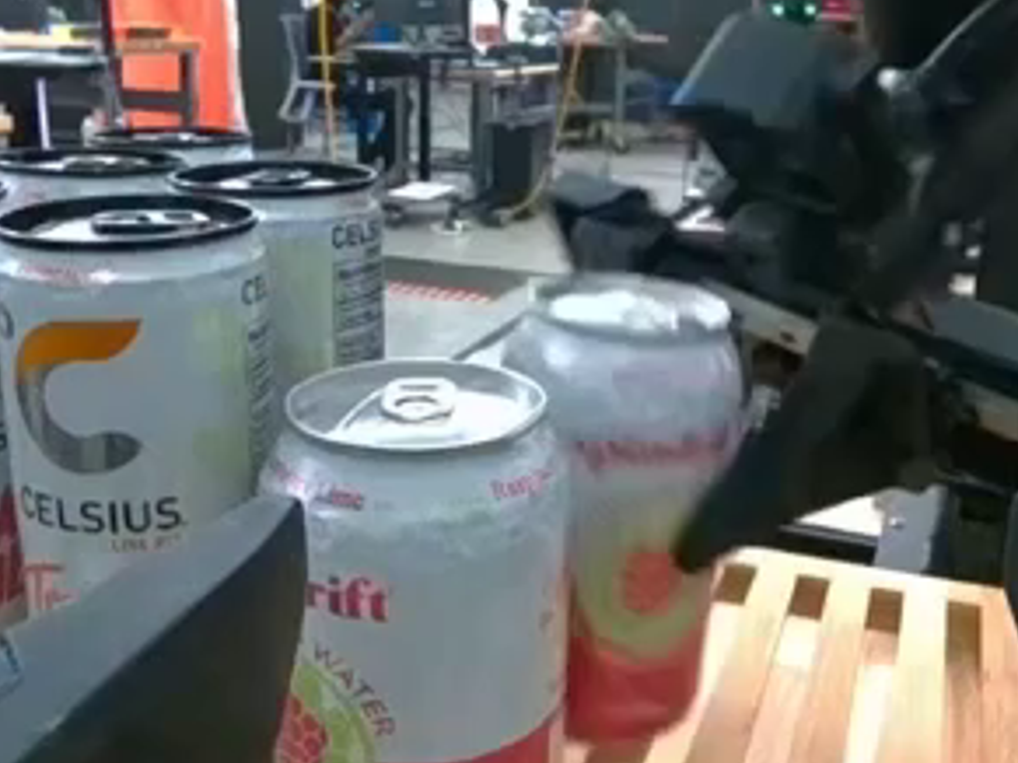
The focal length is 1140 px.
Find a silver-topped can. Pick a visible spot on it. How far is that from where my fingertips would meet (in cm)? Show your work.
Where the fingertips would meet: pixel (668, 551), depth ≈ 11.0 cm
Silver-topped can: pixel (620, 341), depth ≈ 28.2 cm
Ahead = object depth - fingertip depth = 28.2 - 11.0 = 17.2 cm
Right of the fingertips ≈ 0.4 cm
Down from the fingertips ≈ -2.2 cm
Straight-line distance = √(ahead² + right² + down²) = √(17.2² + 0.4² + (-2.2)²) = 17.3 cm
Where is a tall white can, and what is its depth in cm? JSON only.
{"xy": [313, 197], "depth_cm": 29.8}
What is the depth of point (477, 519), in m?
0.21
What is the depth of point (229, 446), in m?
0.23
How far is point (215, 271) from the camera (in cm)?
22.6
